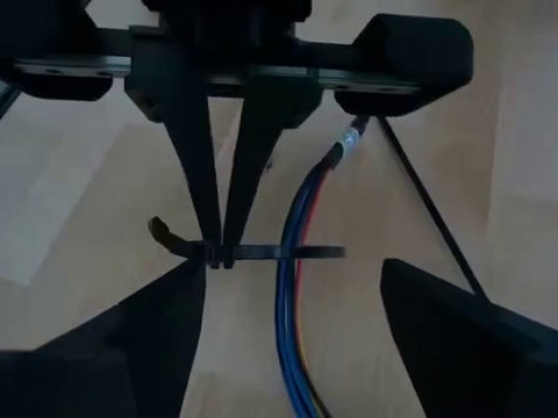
Query: What's the distance from my viewpoint to the spot at (x=152, y=110), in centimetres? Round it.
Result: 15 cm
Query: Compute the depth of the spot at (x=237, y=382) in camera coordinates. In centimetres, please. Round it.
Result: 19 cm
Query: Guess how far the spot at (x=236, y=194) is from the lens. In centimetres, please. Round it.
Result: 15 cm
Query: Determine whether the spot at (x=347, y=24) is located at a distance greater than 15 cm from the camera.
Result: yes
